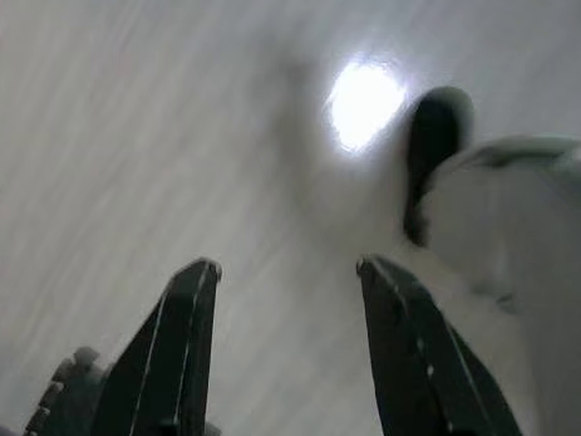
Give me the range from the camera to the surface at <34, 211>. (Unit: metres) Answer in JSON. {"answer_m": 0.692}
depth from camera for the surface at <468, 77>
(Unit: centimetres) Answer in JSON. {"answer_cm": 59.4}
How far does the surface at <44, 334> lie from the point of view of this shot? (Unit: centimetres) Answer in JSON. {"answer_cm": 72.1}
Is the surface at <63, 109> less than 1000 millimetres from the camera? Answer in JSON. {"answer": true}
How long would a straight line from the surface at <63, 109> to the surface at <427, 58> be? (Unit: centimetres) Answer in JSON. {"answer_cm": 46.9}
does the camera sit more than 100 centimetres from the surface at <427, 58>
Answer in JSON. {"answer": false}
